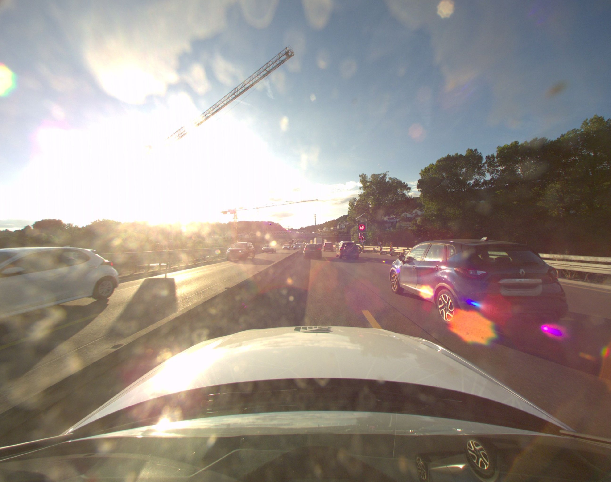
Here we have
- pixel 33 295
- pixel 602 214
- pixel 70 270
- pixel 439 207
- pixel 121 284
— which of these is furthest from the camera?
pixel 439 207

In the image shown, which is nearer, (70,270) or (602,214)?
(70,270)

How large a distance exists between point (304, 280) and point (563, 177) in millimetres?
67003

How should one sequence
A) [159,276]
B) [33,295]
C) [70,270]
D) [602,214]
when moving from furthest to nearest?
[602,214] > [159,276] > [70,270] > [33,295]

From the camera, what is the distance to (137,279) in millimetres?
7461

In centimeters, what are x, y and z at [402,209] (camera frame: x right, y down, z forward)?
(2927, -943, 7261)

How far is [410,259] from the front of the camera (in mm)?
5804

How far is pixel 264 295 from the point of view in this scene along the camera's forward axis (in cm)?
662

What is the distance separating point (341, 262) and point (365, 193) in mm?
53520

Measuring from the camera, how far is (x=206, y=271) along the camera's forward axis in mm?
12304

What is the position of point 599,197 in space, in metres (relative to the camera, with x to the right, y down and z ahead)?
(55.67, -8.04, 44.00)

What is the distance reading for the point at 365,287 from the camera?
754cm

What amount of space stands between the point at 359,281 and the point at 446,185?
63.5m

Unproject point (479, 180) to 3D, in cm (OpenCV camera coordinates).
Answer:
(4057, -1397, 5455)

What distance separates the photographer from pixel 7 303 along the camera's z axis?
4214 mm

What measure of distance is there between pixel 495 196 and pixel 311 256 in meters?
56.8

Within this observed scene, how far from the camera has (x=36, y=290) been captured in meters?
4.73

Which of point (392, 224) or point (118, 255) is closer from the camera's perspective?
point (118, 255)

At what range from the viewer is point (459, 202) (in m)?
57.1

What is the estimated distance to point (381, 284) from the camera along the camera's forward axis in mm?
8107

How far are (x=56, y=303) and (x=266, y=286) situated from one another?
5.00 meters

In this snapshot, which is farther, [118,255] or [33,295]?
[118,255]

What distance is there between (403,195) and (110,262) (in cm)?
6925
